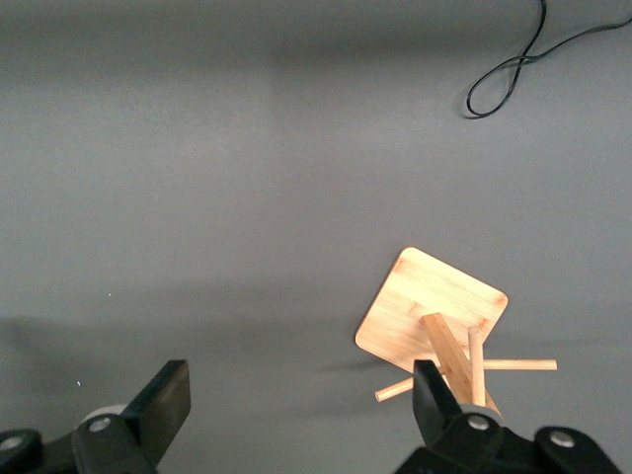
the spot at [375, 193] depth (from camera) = 521 mm
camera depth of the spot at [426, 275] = 526 mm
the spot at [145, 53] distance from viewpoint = 515 mm
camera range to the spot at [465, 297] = 524 mm
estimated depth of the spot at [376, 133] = 508 mm
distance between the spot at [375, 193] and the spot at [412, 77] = 156 mm
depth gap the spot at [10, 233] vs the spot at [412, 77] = 77 mm
